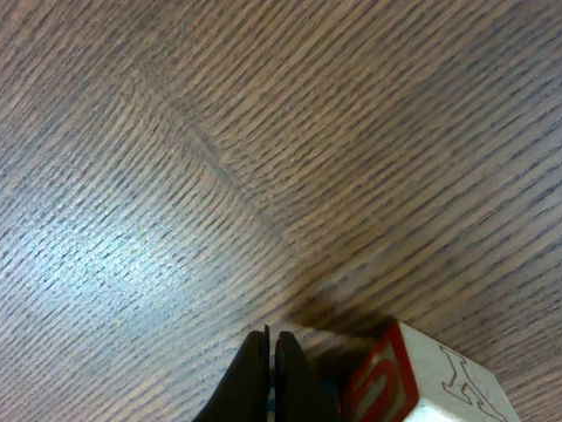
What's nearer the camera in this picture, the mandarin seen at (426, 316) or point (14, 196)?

not in the image

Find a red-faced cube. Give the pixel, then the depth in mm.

(398, 381), 85mm

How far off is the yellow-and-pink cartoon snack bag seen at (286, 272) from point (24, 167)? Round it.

not visible

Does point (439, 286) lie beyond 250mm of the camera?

no

